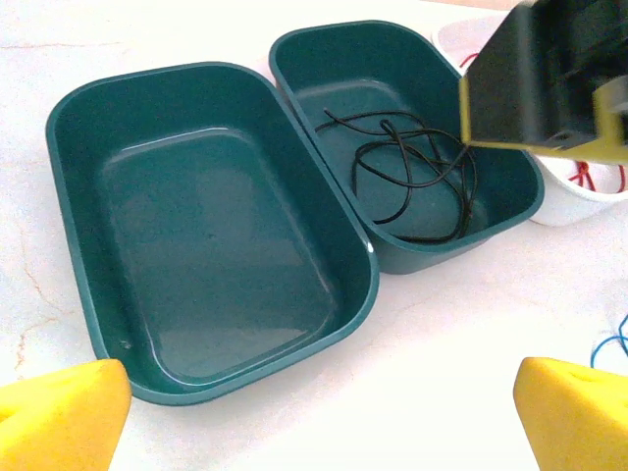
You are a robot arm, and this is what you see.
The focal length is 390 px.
Operator: Teleop here, how wide is the dark teal plastic tray located at column 223, row 257 so I can set the jaws, in inches?
Robot: 6.4
Operator: Where along the depth axis is the dark teal plastic tray located at column 223, row 257, counting from the camera, in inches?
Robot: 11.5
